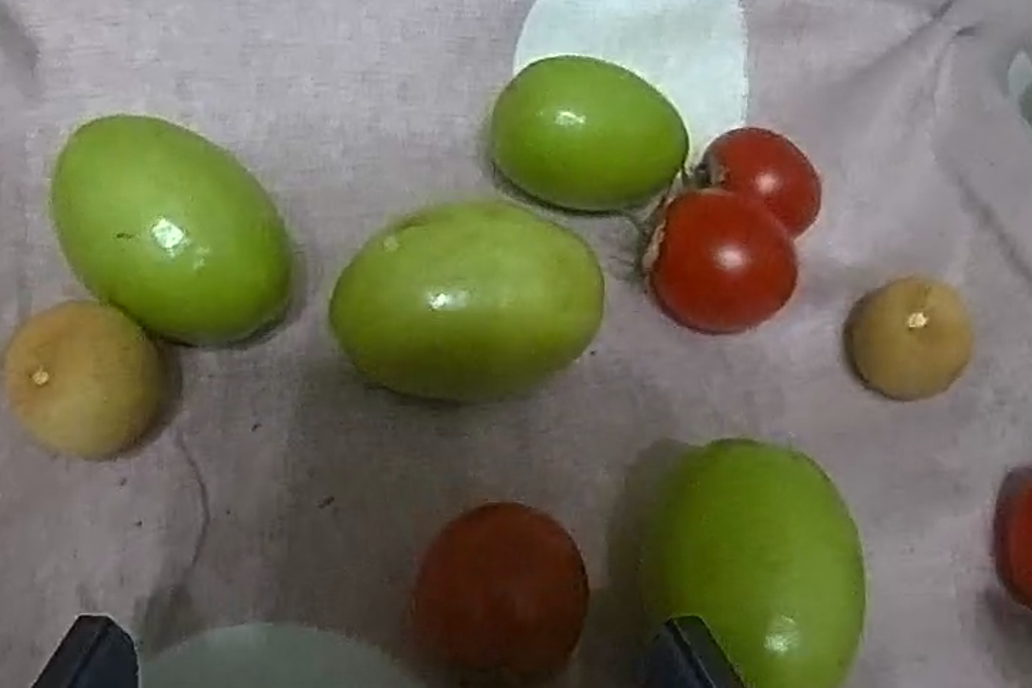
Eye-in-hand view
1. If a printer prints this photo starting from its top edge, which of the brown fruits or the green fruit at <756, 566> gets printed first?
The brown fruits
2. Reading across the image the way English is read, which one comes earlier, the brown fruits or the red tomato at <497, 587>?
The brown fruits
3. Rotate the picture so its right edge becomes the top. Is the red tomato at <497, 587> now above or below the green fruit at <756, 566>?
Below
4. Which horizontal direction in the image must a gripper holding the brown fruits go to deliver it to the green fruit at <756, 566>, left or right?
Right
